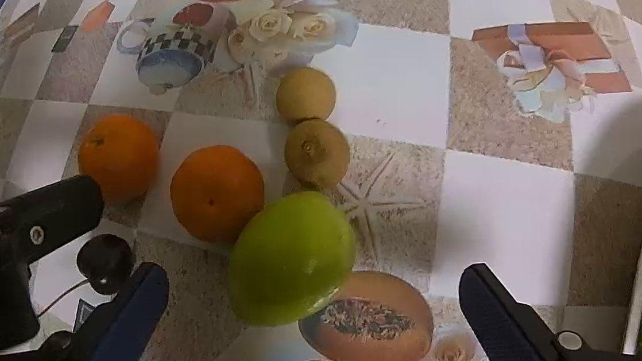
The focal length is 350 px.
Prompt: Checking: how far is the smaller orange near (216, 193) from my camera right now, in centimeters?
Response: Around 12.2 cm.

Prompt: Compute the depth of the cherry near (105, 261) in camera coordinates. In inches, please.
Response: Its depth is about 5.1 in.

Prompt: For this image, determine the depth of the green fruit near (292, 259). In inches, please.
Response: I'd estimate 4.2 in.

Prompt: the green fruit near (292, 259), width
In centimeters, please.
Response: Somewhere near 3.6 cm.

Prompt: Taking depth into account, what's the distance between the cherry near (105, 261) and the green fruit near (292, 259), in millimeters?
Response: Roughly 87 mm.

